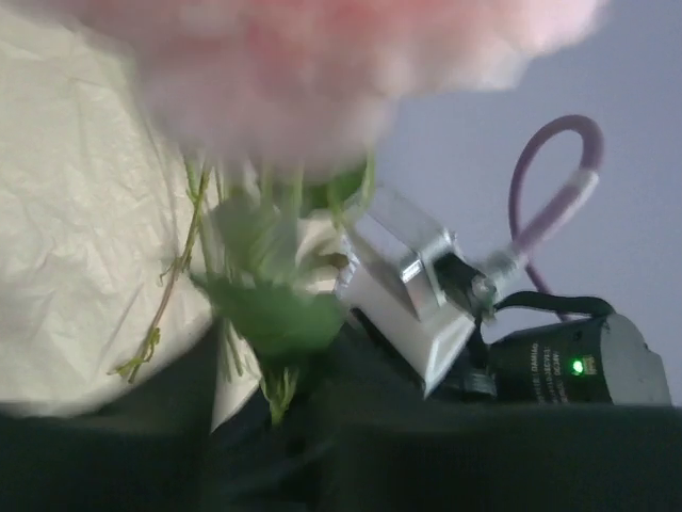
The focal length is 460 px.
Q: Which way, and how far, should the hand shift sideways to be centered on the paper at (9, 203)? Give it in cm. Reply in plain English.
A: Compared with the fingertips, the paper sits off to the side by 22.2 centimetres left.
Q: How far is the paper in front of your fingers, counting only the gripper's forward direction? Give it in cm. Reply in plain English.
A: The fingertips would draw even with the paper after a forward move of 19.4 centimetres.
